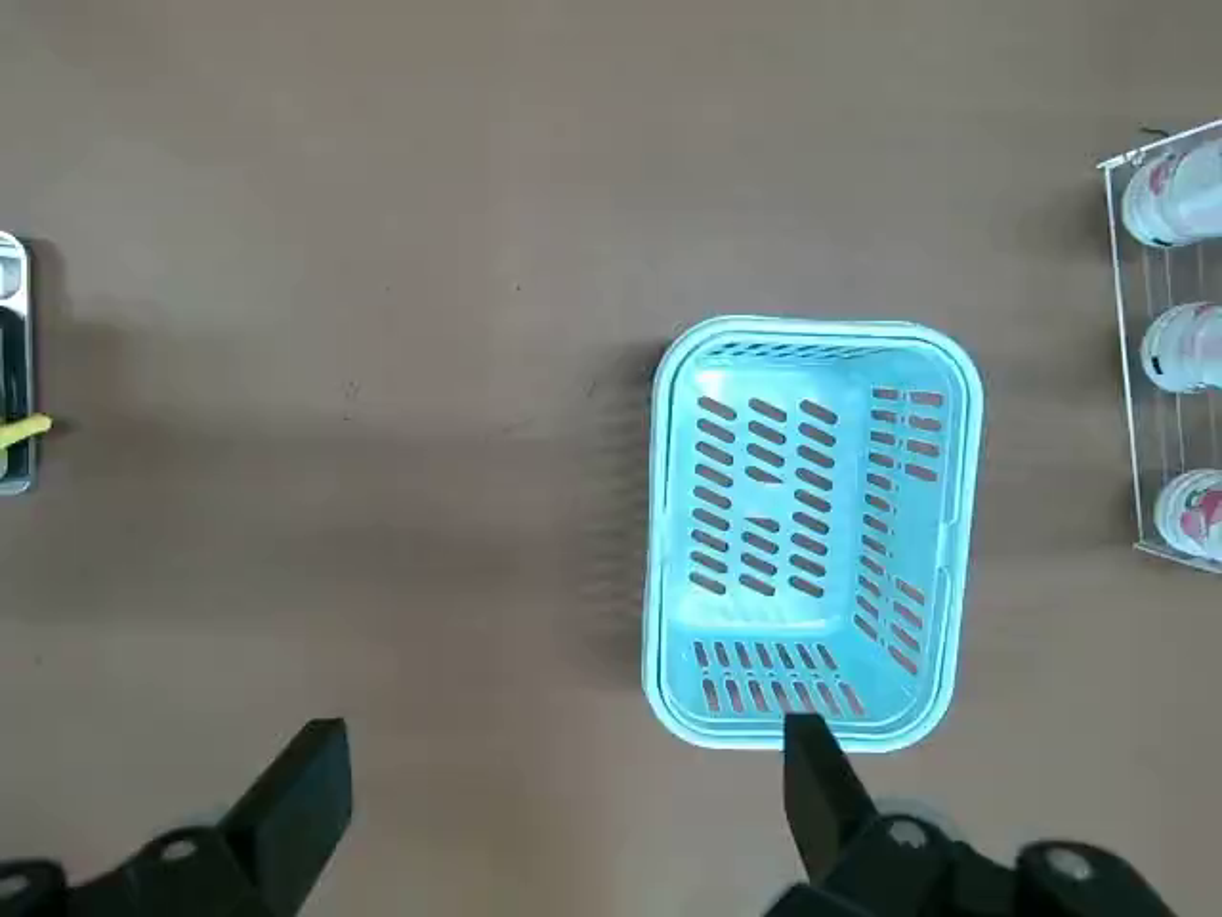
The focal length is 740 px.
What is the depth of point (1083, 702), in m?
0.631
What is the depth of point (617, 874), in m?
0.646
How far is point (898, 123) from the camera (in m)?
0.568
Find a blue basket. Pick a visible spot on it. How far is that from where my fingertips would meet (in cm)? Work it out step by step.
Where the fingertips would meet: at (572, 721), depth ≈ 15.6 cm
Blue basket: at (812, 526), depth ≈ 61.0 cm
Ahead = object depth - fingertip depth = 61.0 - 15.6 = 45.4 cm
Right of the fingertips ≈ 17.3 cm
Down from the fingertips ≈ -0.1 cm
Distance = sqrt(ahead^2 + right^2 + down^2) = sqrt(45.4^2 + 17.3^2 + (-0.1)^2) = 48.6 cm
